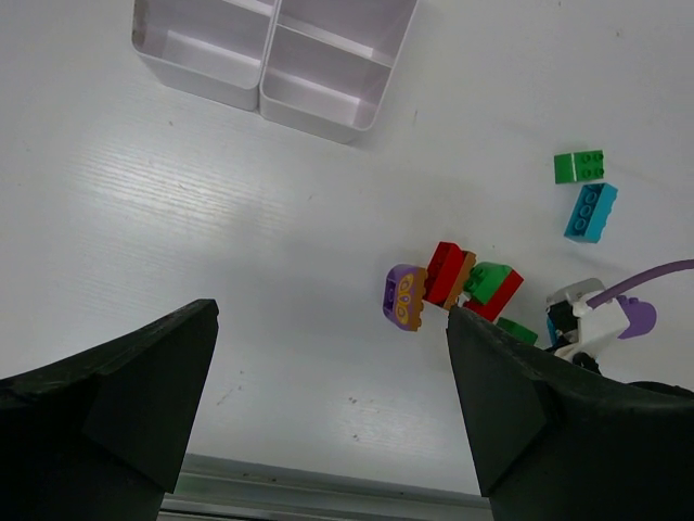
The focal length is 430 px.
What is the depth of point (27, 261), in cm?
36.4
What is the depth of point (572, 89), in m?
0.47
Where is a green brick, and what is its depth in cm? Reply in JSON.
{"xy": [579, 166], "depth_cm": 45.7}
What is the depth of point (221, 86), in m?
0.34
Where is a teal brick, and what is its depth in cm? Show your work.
Location: (590, 211)
Edge pixels: (580, 241), (602, 183)
Size in the image = √((602 − 580)² + (241 − 183)²) = 62 px
True size ≈ 6.8 cm
Depth = focal length × true size / size in the image = 430 × 6.8 / 62 = 47.2 cm
